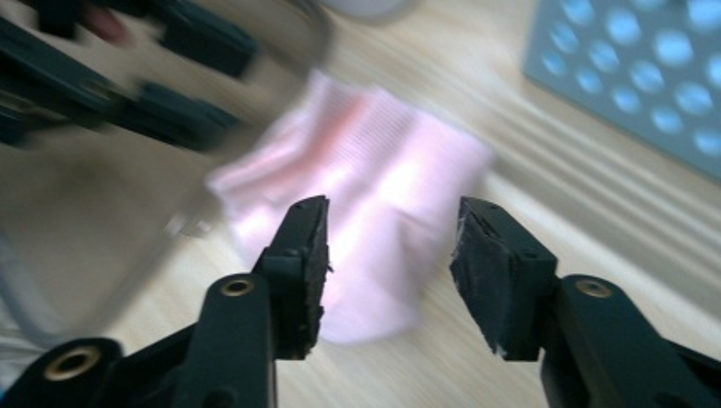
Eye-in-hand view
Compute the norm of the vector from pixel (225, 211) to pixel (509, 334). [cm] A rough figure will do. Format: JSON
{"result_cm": 15}
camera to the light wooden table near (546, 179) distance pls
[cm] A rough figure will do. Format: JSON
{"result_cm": 16}
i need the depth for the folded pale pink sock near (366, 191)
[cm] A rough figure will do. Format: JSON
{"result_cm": 17}
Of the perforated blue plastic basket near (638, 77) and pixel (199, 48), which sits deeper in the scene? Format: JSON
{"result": "pixel (199, 48)"}
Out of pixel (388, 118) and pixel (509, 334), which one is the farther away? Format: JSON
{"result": "pixel (388, 118)"}
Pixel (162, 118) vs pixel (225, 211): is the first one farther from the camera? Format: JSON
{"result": false}
